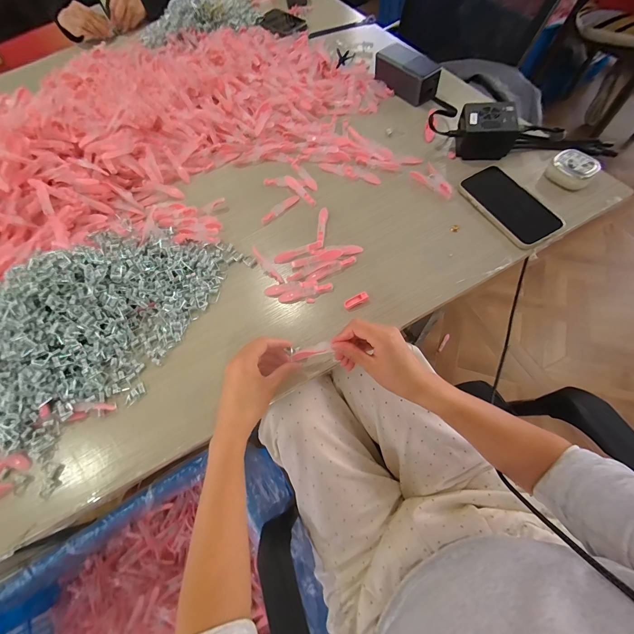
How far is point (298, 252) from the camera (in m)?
0.450
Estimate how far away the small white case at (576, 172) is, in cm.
44.0
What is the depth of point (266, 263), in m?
0.449
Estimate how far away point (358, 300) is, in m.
0.403
